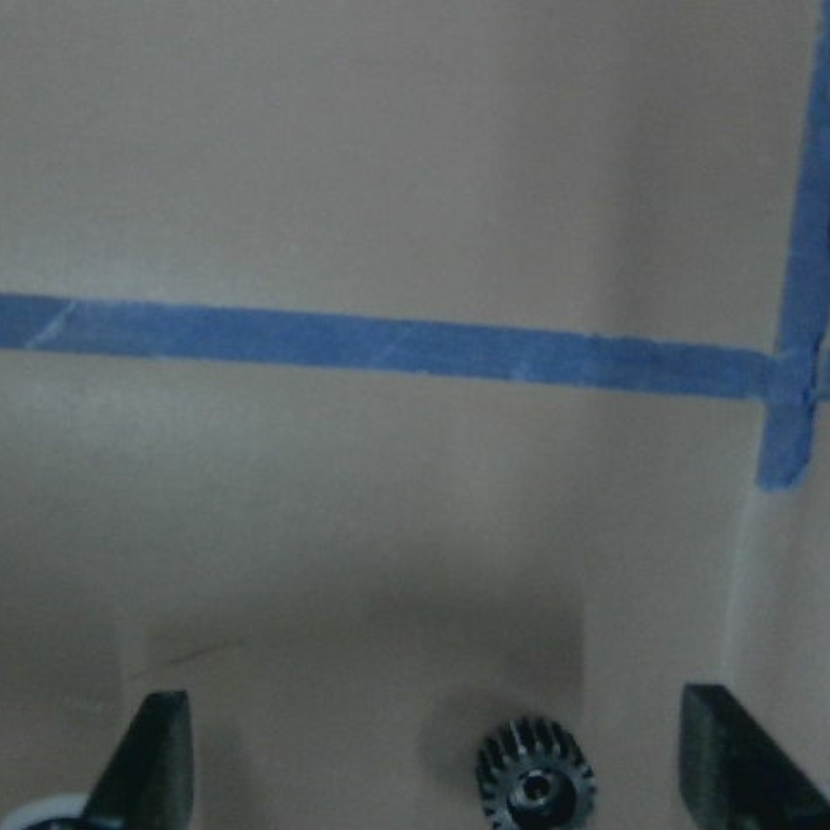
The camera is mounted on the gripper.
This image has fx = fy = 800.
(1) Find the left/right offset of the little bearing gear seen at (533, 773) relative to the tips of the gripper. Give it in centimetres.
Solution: right: 1.9 centimetres
